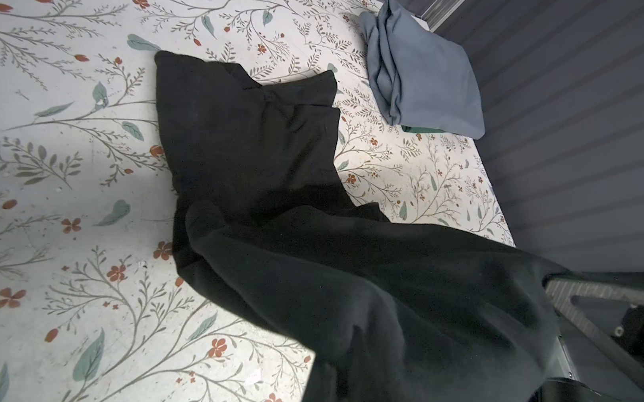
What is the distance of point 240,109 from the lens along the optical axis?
0.324 m

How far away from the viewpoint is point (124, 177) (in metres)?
0.258

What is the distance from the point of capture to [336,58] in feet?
1.491

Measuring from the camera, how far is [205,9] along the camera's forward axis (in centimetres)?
35.1

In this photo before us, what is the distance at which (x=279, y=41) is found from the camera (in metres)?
0.400

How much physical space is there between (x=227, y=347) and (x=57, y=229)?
0.164m

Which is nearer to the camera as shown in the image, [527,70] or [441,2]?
[527,70]

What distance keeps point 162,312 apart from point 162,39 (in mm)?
274

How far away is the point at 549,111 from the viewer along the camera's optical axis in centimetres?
52.9

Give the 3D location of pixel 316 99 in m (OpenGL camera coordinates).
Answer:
(-0.006, 0.139, -0.386)

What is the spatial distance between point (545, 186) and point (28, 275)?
2.572 feet

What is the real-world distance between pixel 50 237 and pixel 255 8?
360 millimetres

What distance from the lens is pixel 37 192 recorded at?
0.227 meters

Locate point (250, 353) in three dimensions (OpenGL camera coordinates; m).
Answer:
(-0.067, -0.136, -0.267)

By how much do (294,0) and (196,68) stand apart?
241 mm

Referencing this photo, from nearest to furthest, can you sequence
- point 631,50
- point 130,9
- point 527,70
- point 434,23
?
point 130,9 → point 631,50 → point 527,70 → point 434,23

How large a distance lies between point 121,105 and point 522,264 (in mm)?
368

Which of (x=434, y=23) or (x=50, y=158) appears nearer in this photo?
(x=50, y=158)

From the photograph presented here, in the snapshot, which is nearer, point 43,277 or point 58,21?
point 43,277

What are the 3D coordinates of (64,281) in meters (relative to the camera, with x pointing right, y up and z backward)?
(-0.195, -0.057, -0.220)

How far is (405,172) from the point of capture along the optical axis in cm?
46.0

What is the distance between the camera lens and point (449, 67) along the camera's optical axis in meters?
0.529

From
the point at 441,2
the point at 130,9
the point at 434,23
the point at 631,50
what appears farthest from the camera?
the point at 434,23
